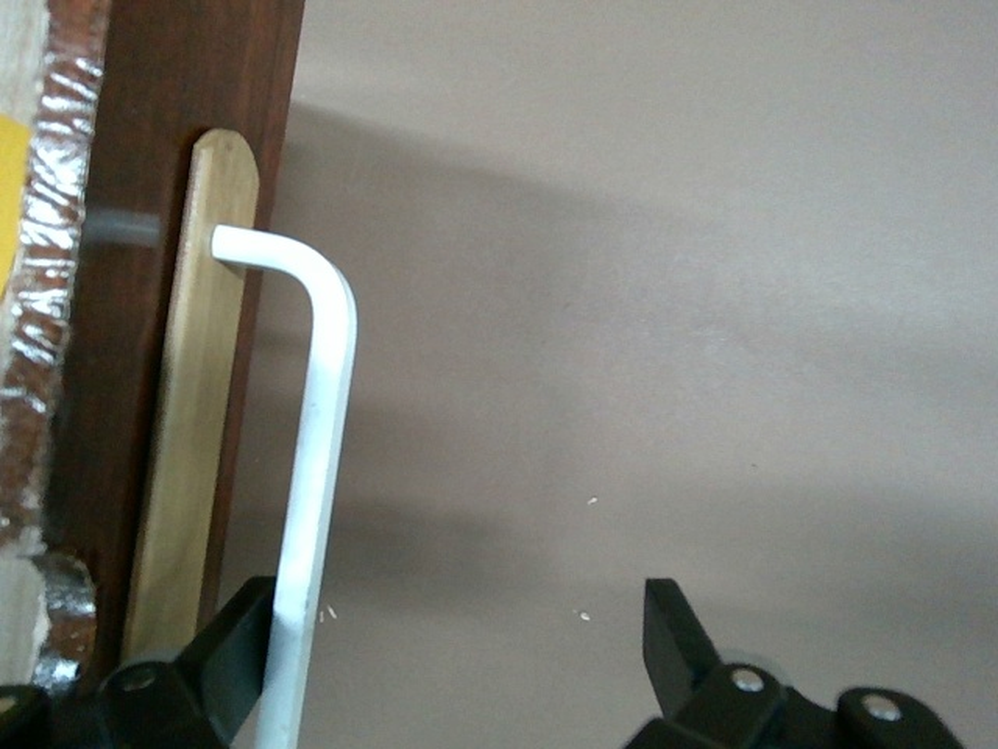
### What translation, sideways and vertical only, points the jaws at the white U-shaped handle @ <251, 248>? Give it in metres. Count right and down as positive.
-0.045, -0.094

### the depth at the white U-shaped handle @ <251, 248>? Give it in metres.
0.131

